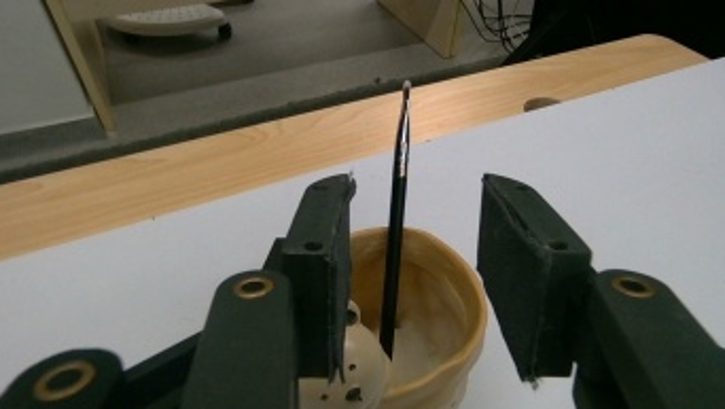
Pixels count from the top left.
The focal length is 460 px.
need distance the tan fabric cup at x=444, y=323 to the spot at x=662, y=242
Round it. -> About 18 centimeters.
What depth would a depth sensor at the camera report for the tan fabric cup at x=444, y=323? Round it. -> About 19 centimeters.
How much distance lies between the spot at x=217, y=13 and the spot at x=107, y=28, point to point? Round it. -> About 45 centimeters.
